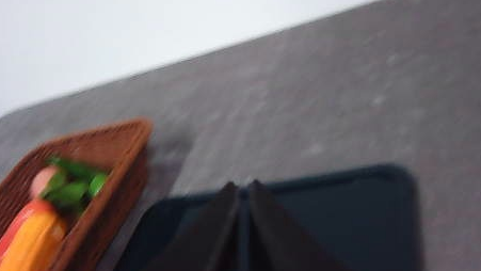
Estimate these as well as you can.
How much should the hand move in the plane perpendicular to the gripper's axis to point right at the corn at (21, 270)? (in cm) Reply in plain English. 19.4 cm to the left and 24.0 cm down.
What's the depth to the corn at (21, 270)? (in cm) Reply in plain English. That's 42.7 cm.
